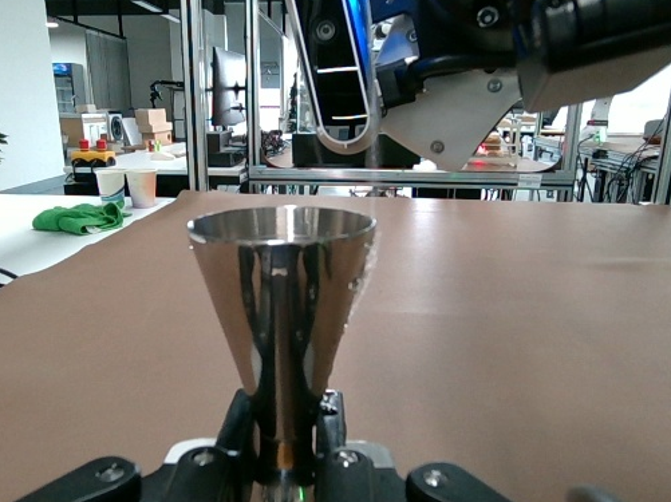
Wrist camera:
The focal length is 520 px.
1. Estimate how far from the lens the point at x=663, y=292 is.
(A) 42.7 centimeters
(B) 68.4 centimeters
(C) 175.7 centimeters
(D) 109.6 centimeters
(B) 68.4 centimeters
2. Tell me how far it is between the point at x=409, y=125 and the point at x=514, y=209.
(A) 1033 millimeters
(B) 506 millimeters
(A) 1033 millimeters
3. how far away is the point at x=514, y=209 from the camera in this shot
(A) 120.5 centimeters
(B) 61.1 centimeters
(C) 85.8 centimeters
(A) 120.5 centimeters
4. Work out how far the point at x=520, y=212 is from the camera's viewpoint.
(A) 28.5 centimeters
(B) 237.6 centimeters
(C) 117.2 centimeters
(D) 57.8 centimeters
(C) 117.2 centimeters
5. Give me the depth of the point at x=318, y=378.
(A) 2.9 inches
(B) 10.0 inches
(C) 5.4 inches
(C) 5.4 inches
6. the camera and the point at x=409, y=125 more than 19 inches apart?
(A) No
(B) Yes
(A) No
